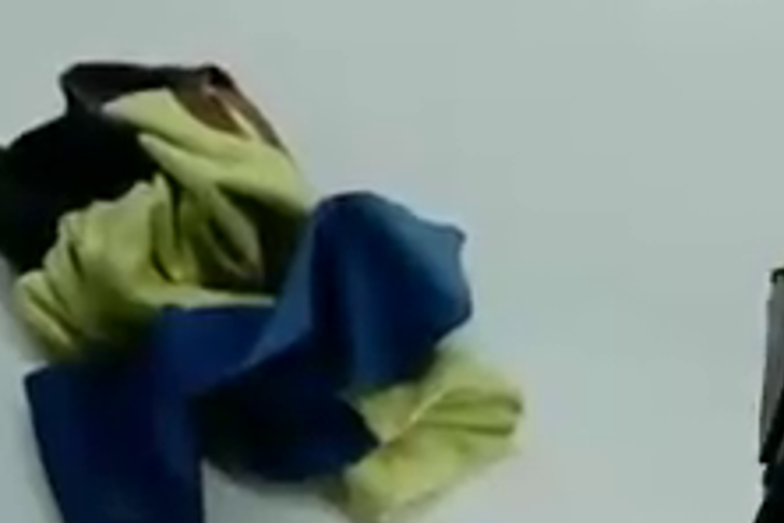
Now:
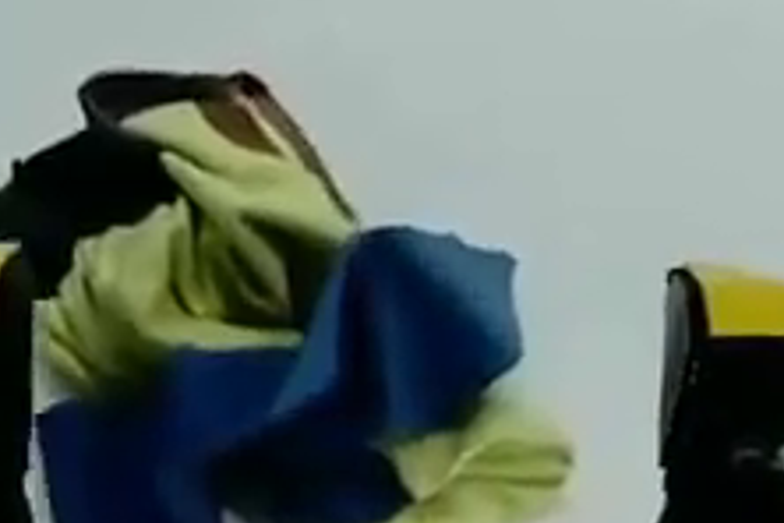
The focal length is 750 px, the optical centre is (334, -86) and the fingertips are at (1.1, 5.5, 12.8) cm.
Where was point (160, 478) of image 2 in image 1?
[149, 425]
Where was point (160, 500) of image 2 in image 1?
[149, 445]
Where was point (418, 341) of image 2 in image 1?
[382, 301]
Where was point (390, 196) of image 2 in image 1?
[343, 177]
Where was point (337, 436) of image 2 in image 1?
[309, 386]
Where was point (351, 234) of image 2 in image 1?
[318, 204]
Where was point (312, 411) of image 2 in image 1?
[287, 358]
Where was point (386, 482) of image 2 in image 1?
[354, 428]
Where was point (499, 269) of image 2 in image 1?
[449, 241]
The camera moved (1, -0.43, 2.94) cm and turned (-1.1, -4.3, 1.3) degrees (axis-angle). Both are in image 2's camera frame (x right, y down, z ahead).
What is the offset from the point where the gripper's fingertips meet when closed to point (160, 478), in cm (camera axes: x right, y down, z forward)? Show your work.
Match in image 1: (149, 425)
Lens distortion: too large to triangulate
Depth by eye ≈ 15.1 cm
Right of the camera ≈ -4.5 cm
Down from the camera ≈ 14.7 cm
Offset = (right, down, depth) - fingertips = (-4.5, 14.7, 15.1) - (1.1, 5.5, 12.8) = (-5.6, 9.2, 2.3) cm
If I closed now, would that point be between the fingertips? no
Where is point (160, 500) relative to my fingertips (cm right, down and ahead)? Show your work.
Match in image 1: (149, 445)
Lens distortion: too large to triangulate
Depth by eye ≈ 15.5 cm
Right of the camera ≈ -4.8 cm
Down from the camera ≈ 16.0 cm
Offset = (right, down, depth) - fingertips = (-4.8, 16.0, 15.5) - (1.1, 5.5, 12.8) = (-5.9, 10.5, 2.7) cm
If I closed now, would that point be between the fingertips? no
